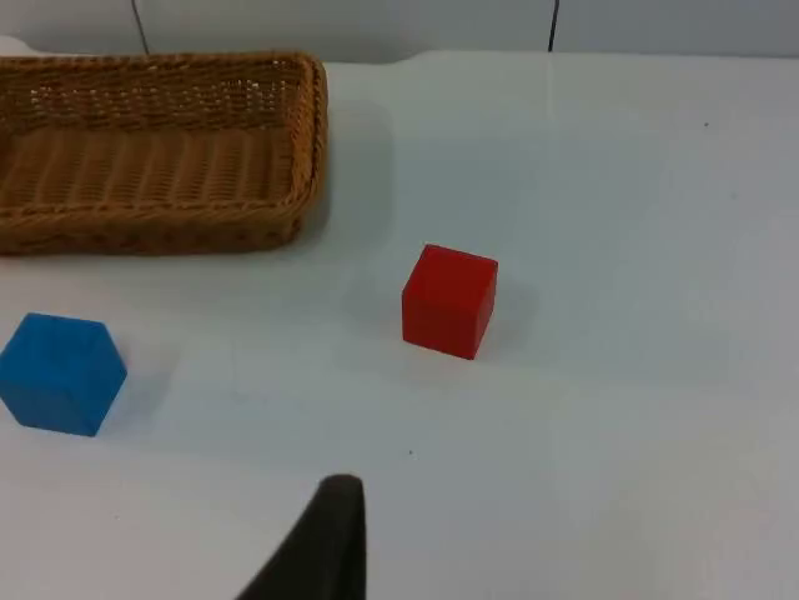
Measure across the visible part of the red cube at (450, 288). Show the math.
Actual size: about 6.5 cm
Edges: (435, 350), (460, 252)
Size in the image = sqrt((460 - 435)^2 + (350 - 252)^2) = 101 px
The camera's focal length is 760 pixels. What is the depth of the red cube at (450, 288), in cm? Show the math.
Distance from the camera = focal length * actual size / size in the image = 760 * 6.5 / 101 = 48.9 cm
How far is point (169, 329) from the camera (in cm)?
50.8
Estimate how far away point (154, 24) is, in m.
0.741
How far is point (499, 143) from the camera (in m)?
0.638
